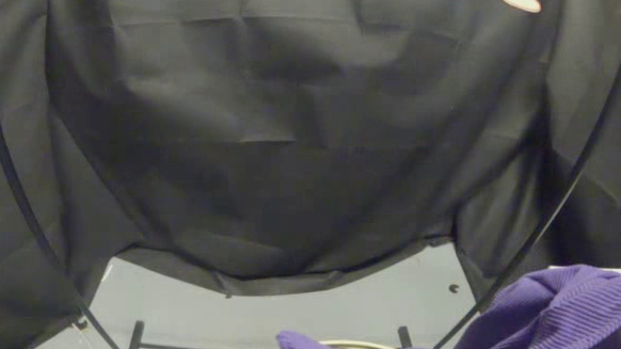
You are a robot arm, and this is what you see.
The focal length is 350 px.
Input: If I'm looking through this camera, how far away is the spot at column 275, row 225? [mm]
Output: 1183 millimetres.
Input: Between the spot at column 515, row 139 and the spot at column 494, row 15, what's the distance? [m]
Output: 0.491 metres.
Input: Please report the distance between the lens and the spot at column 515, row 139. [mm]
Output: 1021 millimetres.
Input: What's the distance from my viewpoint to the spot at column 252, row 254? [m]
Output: 1.274 metres.
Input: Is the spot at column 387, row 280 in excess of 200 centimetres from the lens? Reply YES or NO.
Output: NO.
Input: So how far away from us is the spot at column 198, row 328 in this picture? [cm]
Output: 115.6 centimetres.
